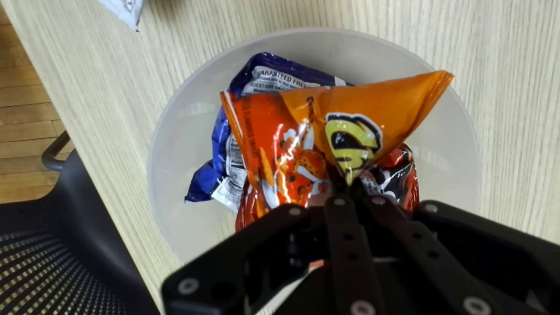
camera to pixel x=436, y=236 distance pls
11.6cm

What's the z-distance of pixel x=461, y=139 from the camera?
19.1cm

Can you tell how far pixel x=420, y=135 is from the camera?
23.2cm

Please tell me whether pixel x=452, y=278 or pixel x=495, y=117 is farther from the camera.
pixel x=495, y=117

